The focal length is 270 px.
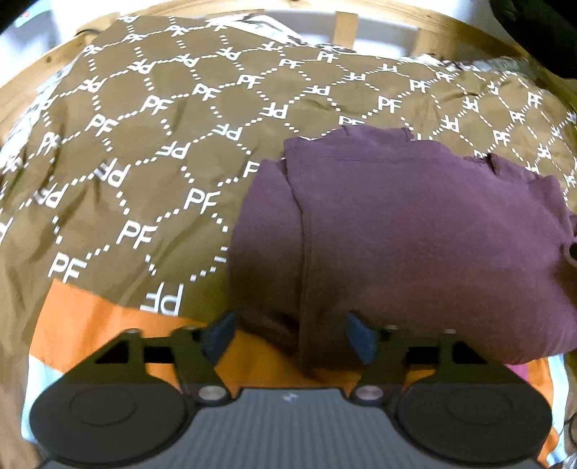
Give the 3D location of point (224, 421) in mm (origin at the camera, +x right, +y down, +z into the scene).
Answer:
(-15, 37, 48)

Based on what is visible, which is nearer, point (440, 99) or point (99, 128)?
point (99, 128)

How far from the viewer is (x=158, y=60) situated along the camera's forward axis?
0.853 ft

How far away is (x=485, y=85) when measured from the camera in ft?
0.975

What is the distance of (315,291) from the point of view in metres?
0.184

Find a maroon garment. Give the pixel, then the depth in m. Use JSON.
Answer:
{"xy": [415, 231], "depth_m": 0.220}

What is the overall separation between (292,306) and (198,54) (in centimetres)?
37.3

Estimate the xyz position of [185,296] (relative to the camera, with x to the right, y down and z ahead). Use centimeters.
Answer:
(-8.2, 3.5, 19.2)

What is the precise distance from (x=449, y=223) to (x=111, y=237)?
1.014 ft

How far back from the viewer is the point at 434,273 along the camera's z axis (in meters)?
0.199

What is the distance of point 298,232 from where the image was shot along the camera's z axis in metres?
0.209

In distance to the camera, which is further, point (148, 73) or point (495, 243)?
point (148, 73)

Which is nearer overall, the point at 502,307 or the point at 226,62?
the point at 502,307

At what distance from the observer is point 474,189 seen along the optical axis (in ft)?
0.808

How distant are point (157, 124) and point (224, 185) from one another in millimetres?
115

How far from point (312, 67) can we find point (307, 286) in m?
0.342

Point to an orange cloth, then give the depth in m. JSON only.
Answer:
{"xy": [90, 318], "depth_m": 0.157}

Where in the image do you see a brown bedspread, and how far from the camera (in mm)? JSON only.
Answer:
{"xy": [144, 152], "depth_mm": 237}

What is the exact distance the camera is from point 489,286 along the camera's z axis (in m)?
0.190

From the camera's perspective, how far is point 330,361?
17.2 cm
